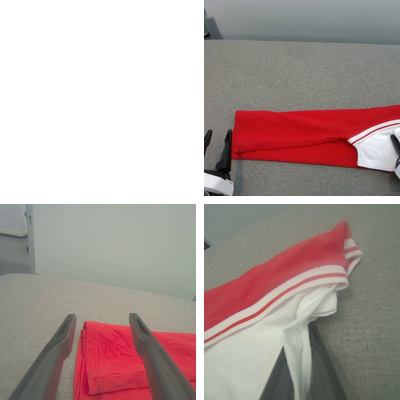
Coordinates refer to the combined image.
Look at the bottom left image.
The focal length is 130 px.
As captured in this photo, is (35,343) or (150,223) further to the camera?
(150,223)

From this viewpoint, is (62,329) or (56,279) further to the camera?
(56,279)

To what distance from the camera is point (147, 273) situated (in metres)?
0.719

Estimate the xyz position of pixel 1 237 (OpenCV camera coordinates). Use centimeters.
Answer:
(-161.7, -107.2, 222.5)

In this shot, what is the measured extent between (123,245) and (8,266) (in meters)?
1.420

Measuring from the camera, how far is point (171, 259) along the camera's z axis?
0.675m

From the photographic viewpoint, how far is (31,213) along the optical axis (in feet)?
1.941

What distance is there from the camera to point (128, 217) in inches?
22.79

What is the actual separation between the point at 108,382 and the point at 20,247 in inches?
93.95

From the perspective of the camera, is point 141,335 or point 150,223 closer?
point 141,335

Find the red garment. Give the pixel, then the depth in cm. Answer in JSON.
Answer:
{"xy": [175, 351], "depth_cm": 21.9}

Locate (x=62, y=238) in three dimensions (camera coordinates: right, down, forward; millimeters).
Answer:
(-168, -302, 643)

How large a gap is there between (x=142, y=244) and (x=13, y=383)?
0.687 metres

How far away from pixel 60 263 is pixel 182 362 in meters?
0.672

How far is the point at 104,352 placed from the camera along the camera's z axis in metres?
0.202

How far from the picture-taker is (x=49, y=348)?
0.239 feet

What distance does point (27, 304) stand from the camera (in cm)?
29.1

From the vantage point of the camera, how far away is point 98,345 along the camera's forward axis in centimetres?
20.6
